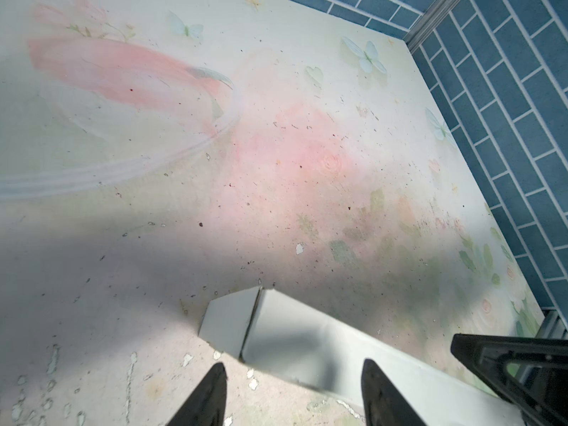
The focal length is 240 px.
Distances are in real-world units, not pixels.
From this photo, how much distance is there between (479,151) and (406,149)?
0.306m

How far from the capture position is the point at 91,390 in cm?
15.9

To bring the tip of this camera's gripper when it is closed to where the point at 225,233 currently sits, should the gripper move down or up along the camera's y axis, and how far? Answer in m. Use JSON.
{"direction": "up", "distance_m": 0.038}

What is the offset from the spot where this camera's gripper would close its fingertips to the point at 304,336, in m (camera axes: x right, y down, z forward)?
(0.006, -0.009, 0.008)

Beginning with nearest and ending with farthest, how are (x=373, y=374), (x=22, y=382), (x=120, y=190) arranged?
(x=373, y=374)
(x=22, y=382)
(x=120, y=190)

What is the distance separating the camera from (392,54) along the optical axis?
1.959ft

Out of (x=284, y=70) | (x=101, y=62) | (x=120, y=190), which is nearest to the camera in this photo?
(x=120, y=190)

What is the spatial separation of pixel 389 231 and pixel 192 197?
10.96 inches

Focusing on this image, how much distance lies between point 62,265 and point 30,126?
113mm

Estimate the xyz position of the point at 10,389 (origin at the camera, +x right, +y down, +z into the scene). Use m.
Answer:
(-0.169, 0.102, 0.145)

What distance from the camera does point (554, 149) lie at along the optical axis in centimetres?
50.2

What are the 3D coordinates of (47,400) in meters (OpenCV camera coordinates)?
(-0.152, 0.112, 0.149)

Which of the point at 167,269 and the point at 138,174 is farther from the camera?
the point at 138,174

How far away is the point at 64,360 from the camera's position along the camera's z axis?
0.524 feet

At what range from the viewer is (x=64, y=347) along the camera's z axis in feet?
0.532

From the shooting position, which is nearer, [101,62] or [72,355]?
[72,355]

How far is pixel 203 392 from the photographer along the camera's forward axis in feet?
0.240

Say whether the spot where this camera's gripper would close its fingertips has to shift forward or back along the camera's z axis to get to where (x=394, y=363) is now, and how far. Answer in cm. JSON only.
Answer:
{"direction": "forward", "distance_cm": 2.1}

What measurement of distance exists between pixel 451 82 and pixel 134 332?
835mm

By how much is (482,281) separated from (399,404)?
19.82 inches

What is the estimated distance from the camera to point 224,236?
0.790ft

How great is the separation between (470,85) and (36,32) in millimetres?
804

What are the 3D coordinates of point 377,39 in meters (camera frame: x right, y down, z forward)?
(0.220, -0.377, 0.584)

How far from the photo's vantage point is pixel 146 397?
0.169 metres

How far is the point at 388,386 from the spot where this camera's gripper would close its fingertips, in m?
0.037

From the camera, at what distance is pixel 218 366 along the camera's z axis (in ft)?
0.304

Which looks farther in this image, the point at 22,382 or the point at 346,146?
the point at 346,146
